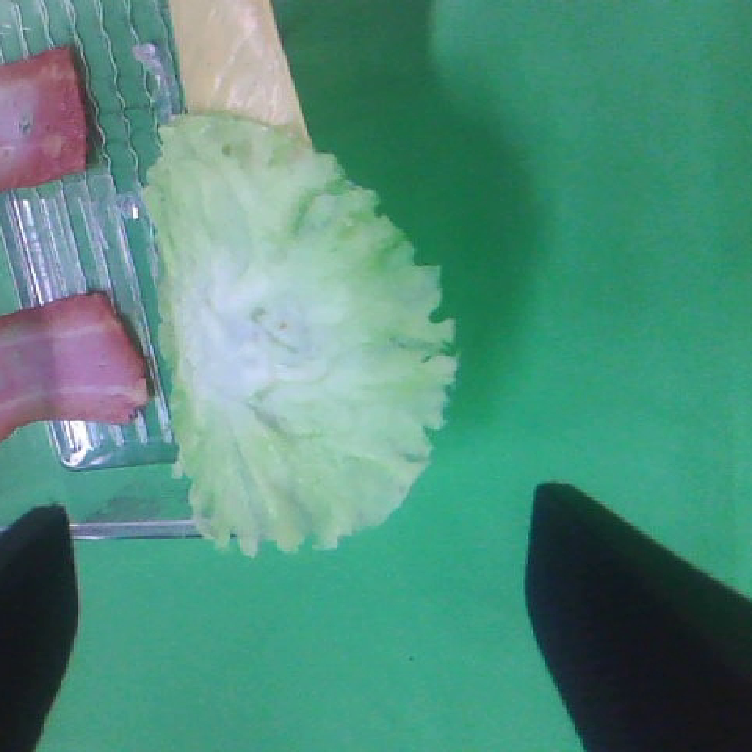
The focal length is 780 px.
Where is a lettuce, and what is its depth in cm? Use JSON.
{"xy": [287, 337], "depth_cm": 20.4}
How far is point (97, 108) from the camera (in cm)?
26.9
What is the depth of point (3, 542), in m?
0.102
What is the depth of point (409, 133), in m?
0.234
